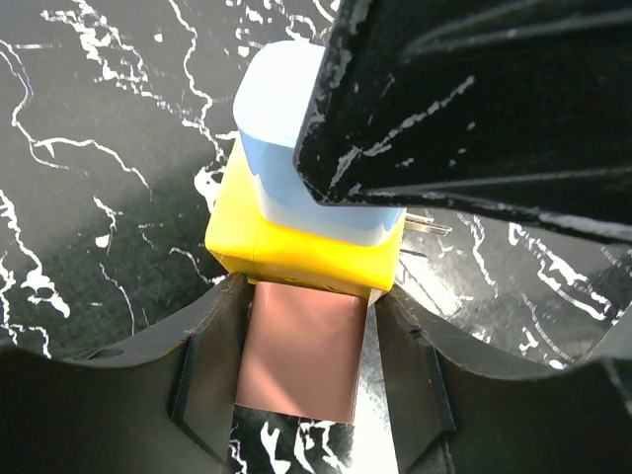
Operator: Estimate the distance that separates the surface at x=258, y=91 and the surface at x=86, y=50. (in centimeters) No need to be exact.
Robot: 19cm
Operator: How much extra depth does the surface at x=86, y=50 have over the surface at x=258, y=91? (in centimeters) No need to be exact.
Robot: 13cm
Operator: Estimate the camera's range to the surface at x=106, y=115. (in centimeters) No need to be exact.
Robot: 20cm
Operator: How far is the surface at x=216, y=70 from me, looking through this camera? (in centimeters) No need to be exact.
Robot: 22cm
Operator: How far is the surface at x=298, y=84 located from the surface at x=182, y=162? (in centimeters) No need to be exact.
Robot: 14cm
Operator: Give an estimate of the distance between the surface at x=106, y=115 and the surface at x=216, y=70. (in centimeters) No need to be exact.
Robot: 7cm
